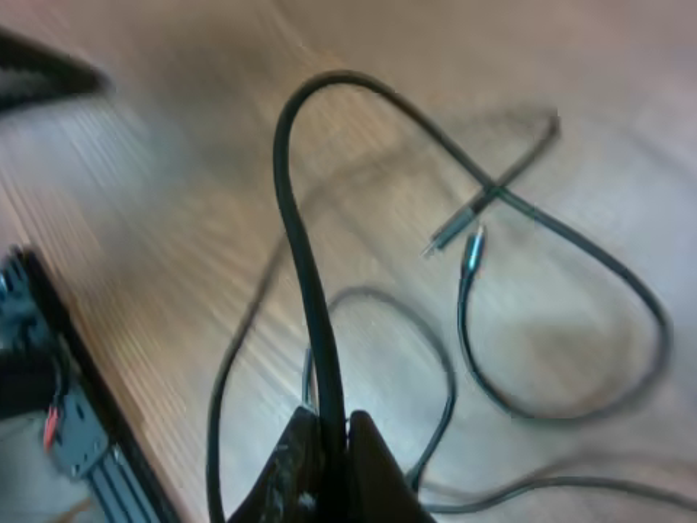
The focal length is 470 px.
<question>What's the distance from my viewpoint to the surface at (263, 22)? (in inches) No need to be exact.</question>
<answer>15 inches</answer>
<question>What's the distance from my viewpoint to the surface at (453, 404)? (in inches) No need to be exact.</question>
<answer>12 inches</answer>
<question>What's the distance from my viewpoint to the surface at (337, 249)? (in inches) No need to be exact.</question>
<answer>14 inches</answer>
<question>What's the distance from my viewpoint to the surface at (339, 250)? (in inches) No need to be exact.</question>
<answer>14 inches</answer>
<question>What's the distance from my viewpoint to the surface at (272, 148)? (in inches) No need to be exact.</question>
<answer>15 inches</answer>
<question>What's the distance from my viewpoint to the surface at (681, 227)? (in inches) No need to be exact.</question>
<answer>10 inches</answer>
